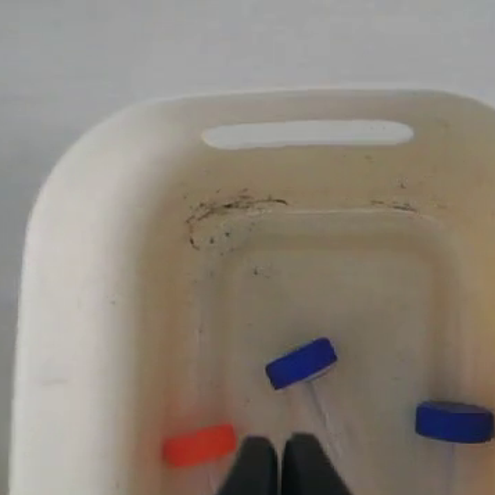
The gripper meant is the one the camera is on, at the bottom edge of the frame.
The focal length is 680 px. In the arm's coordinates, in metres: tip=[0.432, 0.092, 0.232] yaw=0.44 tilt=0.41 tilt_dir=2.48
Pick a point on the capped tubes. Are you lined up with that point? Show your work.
Capped tubes: at (301, 363)
Going straight down, the gripper lands at: (361, 371)
Offset right in the image ≈ -0.027 m
Offset up in the image ≈ 0.006 m
Image right, in the arm's axes = (cos(yaw), sin(yaw)) = (cos(0.44), sin(0.44)) = (0.905, 0.426)
Image up, in the arm's axes = (-sin(yaw), cos(yaw)) = (-0.426, 0.905)
Move = offset right * image right + offset up * image up = -0.027 * (0.905, 0.426) + 0.006 * (-0.426, 0.905) = (-0.027, -0.006) m
New position = tip + move = (0.432, 0.092) + (-0.027, -0.006) = (0.405, 0.086) m
Distance to move = sqrt((-0.027)^2 + (-0.006)^2) = 0.028 m
Lined up (within 0.02 m)? 0.028 >= 0.02, so no
